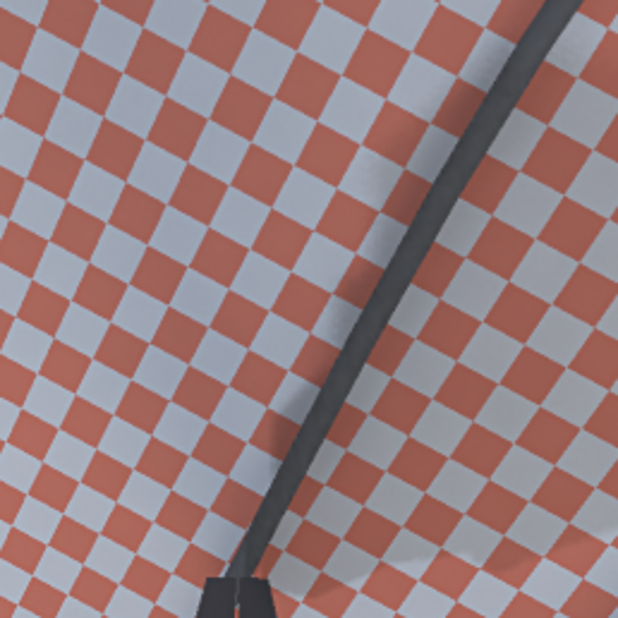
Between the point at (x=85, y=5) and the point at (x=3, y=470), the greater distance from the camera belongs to the point at (x=3, y=470).
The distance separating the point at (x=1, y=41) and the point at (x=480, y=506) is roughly 125 millimetres.
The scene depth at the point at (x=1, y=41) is 135 millimetres.
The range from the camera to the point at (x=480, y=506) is 152 millimetres.
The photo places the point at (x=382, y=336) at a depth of 145 millimetres.
